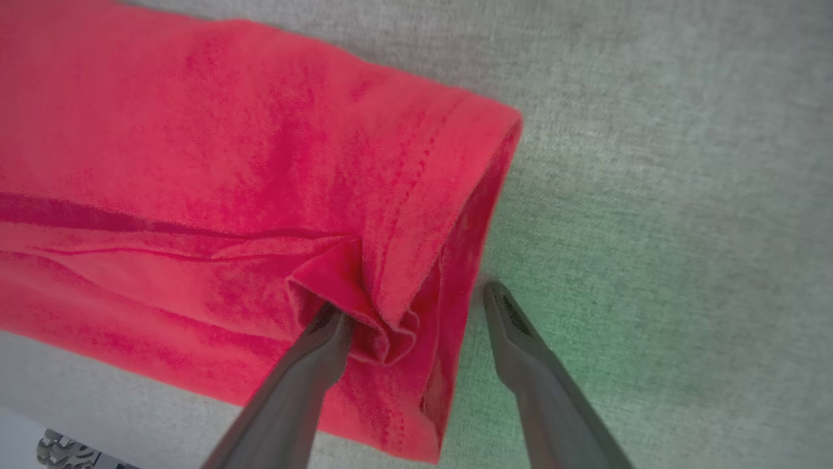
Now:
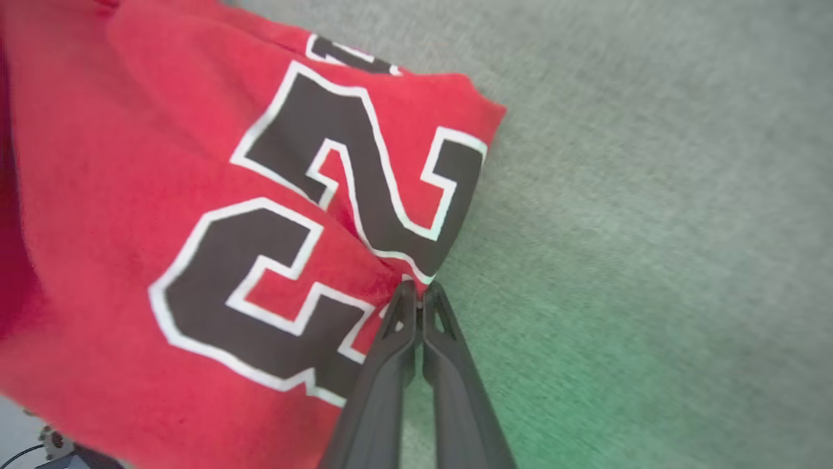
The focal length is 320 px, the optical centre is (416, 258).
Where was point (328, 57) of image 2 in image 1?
out of view
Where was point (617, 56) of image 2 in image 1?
out of view
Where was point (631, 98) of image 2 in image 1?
out of view
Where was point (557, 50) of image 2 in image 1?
out of view
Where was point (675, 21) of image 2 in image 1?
out of view
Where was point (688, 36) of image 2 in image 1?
out of view
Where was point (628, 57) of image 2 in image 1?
out of view
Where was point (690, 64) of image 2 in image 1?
out of view
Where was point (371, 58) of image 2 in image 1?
out of view
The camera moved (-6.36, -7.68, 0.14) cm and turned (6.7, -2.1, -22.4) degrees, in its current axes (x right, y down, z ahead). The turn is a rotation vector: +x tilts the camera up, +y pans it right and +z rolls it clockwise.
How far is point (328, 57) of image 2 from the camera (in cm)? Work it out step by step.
Same point in image 1: out of view, so can't triangulate
Depth ≈ 11.1 cm
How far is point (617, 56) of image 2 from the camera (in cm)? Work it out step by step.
Same point in image 1: out of view, so can't triangulate
Depth ≈ 10.1 cm
